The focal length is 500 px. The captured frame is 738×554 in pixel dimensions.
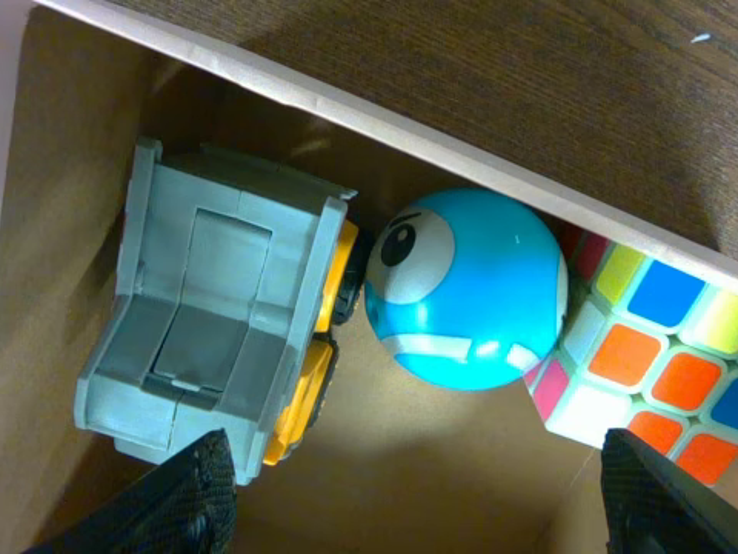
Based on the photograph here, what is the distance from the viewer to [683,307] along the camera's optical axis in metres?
0.121

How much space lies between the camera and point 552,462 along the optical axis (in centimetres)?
20.6

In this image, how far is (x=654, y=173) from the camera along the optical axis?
16.5cm

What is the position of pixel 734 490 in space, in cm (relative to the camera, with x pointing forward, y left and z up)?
(13.4, -10.4, -6.1)

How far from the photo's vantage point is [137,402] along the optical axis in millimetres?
121

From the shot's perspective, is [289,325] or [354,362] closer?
[289,325]

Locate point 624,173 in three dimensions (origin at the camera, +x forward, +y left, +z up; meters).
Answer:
(0.166, -0.089, 0.036)

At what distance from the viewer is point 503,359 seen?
13.0 cm

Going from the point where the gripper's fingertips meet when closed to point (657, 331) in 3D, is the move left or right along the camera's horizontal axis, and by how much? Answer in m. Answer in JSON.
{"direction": "right", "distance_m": 0.068}

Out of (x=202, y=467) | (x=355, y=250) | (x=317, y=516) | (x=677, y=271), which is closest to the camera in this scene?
(x=202, y=467)

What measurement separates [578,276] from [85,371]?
13.1 cm

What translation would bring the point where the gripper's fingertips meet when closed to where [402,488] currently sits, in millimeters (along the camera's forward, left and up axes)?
(121, -8, -57)

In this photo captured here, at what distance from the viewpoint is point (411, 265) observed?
0.431 ft

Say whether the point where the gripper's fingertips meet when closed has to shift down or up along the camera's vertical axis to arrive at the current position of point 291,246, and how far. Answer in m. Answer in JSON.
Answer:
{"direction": "up", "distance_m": 0.042}

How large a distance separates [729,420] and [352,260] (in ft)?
0.385

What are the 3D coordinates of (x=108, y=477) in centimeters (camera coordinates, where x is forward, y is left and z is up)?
(20.8, 10.5, -8.1)

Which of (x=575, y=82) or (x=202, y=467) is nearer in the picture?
(x=202, y=467)

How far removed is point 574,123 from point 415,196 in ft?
0.192

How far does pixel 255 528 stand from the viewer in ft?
0.751

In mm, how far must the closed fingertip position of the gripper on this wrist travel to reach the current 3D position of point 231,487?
33

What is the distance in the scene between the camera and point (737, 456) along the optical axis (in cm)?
13.6

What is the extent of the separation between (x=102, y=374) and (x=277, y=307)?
0.140 ft

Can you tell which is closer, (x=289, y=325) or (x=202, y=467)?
(x=202, y=467)

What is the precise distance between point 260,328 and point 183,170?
1.65 inches

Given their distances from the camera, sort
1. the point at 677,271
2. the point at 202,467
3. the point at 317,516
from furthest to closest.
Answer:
the point at 317,516 → the point at 677,271 → the point at 202,467

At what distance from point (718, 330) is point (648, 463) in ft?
0.227

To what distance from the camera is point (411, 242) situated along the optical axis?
13.4 cm
